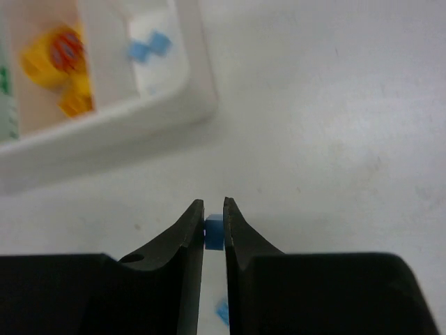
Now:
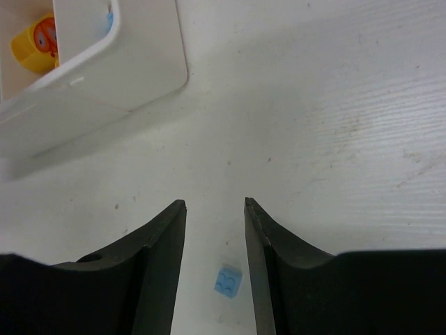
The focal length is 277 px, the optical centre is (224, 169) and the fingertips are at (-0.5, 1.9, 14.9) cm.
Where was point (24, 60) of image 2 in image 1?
[35, 75]
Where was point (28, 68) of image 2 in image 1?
[39, 83]
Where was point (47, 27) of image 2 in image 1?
[60, 42]
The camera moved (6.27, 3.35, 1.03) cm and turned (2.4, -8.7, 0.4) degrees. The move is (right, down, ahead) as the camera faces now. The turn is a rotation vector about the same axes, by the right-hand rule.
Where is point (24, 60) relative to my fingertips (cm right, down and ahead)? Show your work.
In image 1: (35, 75)
Lens distortion: small
With the camera's turn undone = (35, 75) rotated by (-2.4, 8.7, -0.4) degrees = (93, 96)
Disparity in x = 93 - 24 = 69 px
Pixels from centre = 93 - 224 = -131 px
Depth = (focal length * move right - pixels from centre * move ahead) / disparity = (277 * 6.27 - (-131) * 1.03) / 69 = (1736.79 - (-134.93)) / 69 = 1871.72 / 69 = 27.1 cm
Right of the camera ≈ -19.9 cm
Down from the camera ≈ -10.9 cm
Offset = (right, down, depth) - fingertips = (-19.9, -10.9, 27.1) - (-0.5, 1.9, 14.9) = (-19.4, -12.8, 12.2) cm
Between the fingers? no
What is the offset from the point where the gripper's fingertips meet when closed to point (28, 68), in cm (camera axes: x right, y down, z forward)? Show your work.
In image 1: (39, 83)
Lens distortion: small
With the camera's turn undone = (39, 83) rotated by (-2.4, 8.7, -0.4) degrees = (96, 103)
Disparity in x = 96 - 28 = 68 px
Pixels from centre = 96 - 224 = -128 px
Depth = (focal length * move right - pixels from centre * move ahead) / disparity = (277 * 6.27 - (-128) * 1.03) / 68 = (1736.79 - (-131.84)) / 68 = 1868.63 / 68 = 27.5 cm
Right of the camera ≈ -19.8 cm
Down from the camera ≈ -10.2 cm
Offset = (right, down, depth) - fingertips = (-19.8, -10.2, 27.5) - (-0.5, 1.9, 14.9) = (-19.3, -12.1, 12.6) cm
Between the fingers? no
